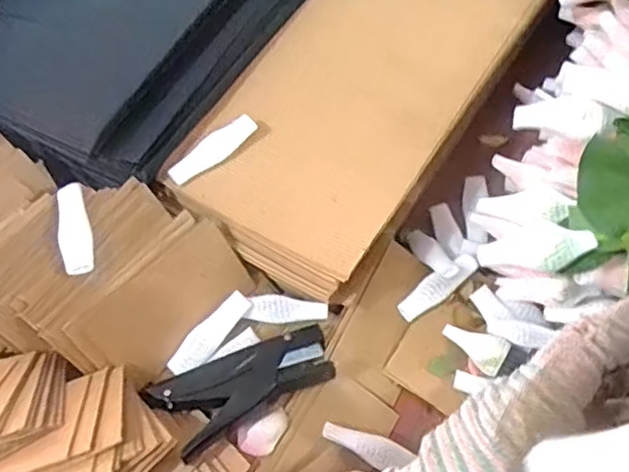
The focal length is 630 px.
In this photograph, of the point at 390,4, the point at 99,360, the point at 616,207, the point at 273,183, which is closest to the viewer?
the point at 616,207

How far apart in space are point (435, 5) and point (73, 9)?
0.38m

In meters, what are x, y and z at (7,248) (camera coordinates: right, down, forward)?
(-0.260, 0.010, 0.534)

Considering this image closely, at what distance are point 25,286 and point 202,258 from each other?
0.479 ft

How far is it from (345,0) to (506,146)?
0.24 m

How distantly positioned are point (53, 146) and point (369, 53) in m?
0.34

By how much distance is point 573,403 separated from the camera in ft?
0.76

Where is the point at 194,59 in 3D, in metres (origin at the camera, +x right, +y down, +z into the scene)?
(-0.115, -0.169, 0.606)

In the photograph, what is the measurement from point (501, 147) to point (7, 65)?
0.53 metres

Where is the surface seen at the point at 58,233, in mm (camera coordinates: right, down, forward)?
(-214, -2, 527)

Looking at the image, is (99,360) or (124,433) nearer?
(124,433)

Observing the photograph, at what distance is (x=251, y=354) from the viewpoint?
1.768ft

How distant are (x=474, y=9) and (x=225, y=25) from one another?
0.27m

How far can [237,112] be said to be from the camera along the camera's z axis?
602 millimetres

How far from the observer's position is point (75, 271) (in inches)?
20.05

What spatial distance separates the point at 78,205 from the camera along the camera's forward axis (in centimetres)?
54.8

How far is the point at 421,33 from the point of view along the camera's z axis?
665 mm

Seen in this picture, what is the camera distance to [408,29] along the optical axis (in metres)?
0.67

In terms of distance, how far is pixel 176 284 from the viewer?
0.55 m

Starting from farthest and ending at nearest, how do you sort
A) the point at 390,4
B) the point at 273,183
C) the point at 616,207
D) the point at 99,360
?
the point at 390,4 → the point at 273,183 → the point at 99,360 → the point at 616,207

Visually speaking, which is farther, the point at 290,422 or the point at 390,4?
the point at 390,4

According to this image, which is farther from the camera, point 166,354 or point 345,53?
point 345,53

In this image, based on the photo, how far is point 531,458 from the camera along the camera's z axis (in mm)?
206
